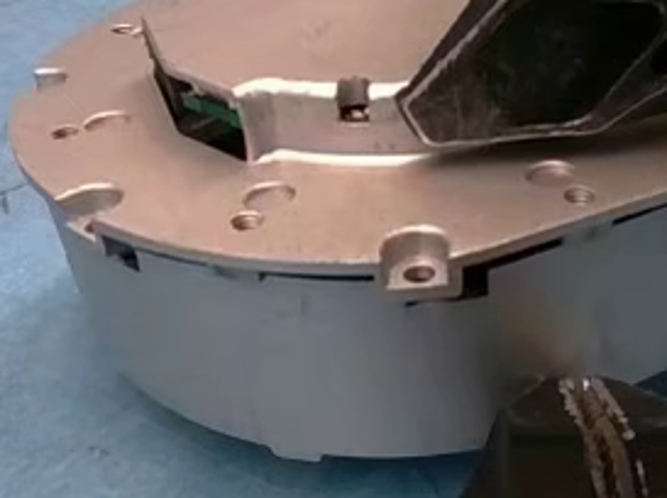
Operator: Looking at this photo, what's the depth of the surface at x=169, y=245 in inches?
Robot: 3.8 inches
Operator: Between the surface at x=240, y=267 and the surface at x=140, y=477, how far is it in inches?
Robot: 1.6 inches
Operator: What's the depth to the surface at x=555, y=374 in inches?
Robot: 4.0 inches
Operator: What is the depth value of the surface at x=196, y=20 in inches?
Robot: 4.9 inches
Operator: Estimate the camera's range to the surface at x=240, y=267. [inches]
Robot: 3.7 inches
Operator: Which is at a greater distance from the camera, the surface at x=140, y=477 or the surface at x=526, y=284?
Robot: The surface at x=140, y=477
